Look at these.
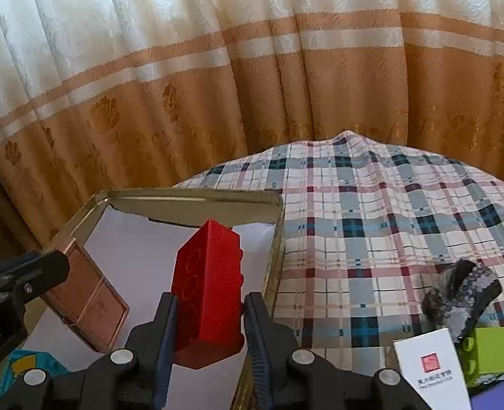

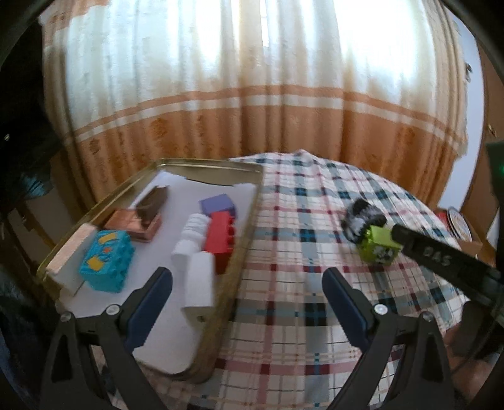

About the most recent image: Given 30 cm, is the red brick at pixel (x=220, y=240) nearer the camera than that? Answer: yes
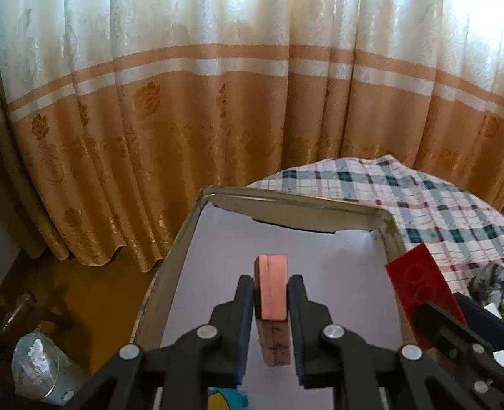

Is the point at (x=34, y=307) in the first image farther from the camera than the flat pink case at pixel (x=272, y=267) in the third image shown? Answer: yes
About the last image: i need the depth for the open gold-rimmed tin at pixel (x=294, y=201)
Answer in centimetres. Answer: 25.6 cm
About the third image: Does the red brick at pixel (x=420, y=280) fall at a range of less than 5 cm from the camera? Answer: no
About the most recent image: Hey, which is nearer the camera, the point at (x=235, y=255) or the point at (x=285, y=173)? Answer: the point at (x=235, y=255)
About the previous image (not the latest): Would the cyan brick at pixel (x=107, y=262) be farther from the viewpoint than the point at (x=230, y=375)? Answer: yes
